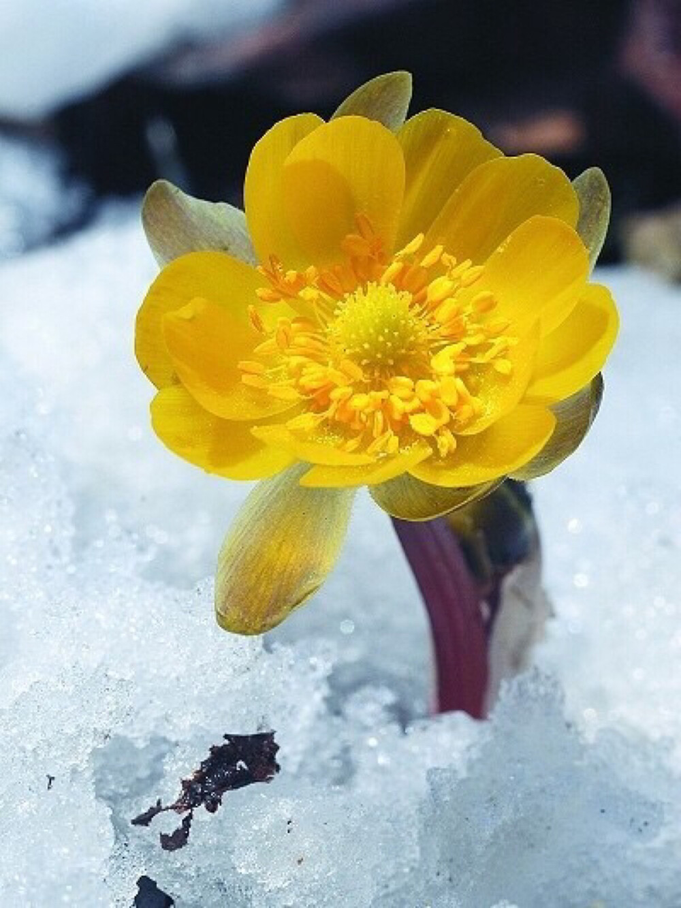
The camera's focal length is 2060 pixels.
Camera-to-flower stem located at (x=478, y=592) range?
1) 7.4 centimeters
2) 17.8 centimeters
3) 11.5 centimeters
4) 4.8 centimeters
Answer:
2) 17.8 centimeters
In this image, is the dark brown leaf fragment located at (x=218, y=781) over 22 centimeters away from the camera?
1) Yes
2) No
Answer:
2) No
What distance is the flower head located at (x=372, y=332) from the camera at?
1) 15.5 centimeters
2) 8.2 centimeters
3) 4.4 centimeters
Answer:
1) 15.5 centimeters
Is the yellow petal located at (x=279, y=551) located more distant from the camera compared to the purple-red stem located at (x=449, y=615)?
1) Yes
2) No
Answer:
2) No
